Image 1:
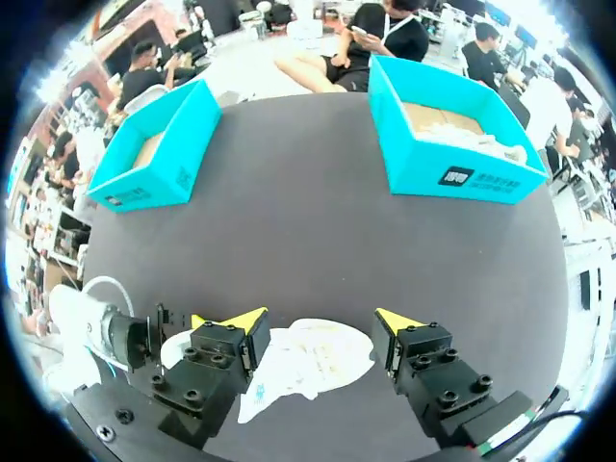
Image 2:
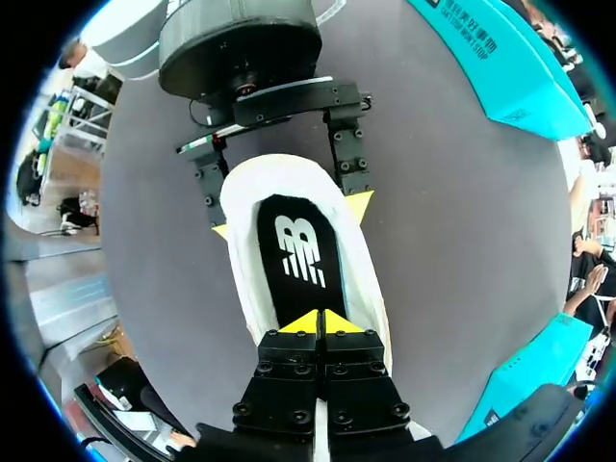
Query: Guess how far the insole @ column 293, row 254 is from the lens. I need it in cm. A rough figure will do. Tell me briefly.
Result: Maybe 15 cm.
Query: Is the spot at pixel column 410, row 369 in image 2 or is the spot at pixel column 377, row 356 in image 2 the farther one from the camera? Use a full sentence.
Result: My answer is the spot at pixel column 410, row 369 in image 2.
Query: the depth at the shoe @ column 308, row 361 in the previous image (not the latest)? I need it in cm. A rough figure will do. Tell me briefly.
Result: 20 cm from the camera.
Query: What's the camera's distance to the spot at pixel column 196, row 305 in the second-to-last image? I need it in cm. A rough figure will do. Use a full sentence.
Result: The camera is 30 cm from the spot at pixel column 196, row 305 in the second-to-last image.
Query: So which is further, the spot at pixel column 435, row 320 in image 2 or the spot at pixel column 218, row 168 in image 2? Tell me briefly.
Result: It's the spot at pixel column 435, row 320 in image 2.
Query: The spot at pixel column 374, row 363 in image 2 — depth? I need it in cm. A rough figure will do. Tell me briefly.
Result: Maybe 7 cm.
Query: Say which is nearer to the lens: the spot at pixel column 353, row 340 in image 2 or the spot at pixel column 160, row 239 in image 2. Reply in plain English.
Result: The spot at pixel column 353, row 340 in image 2, by the look of it.
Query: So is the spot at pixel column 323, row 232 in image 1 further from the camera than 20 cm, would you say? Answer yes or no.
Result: yes
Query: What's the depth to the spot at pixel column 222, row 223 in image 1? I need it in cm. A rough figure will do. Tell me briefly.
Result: 34 cm.
